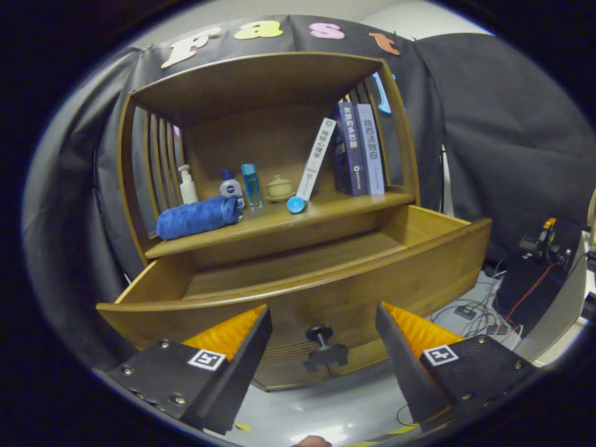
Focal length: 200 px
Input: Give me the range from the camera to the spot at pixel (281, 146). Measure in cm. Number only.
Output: 62.1
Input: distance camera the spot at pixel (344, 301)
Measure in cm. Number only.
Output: 16.8
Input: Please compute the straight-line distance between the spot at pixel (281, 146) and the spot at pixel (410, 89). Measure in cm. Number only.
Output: 78.4
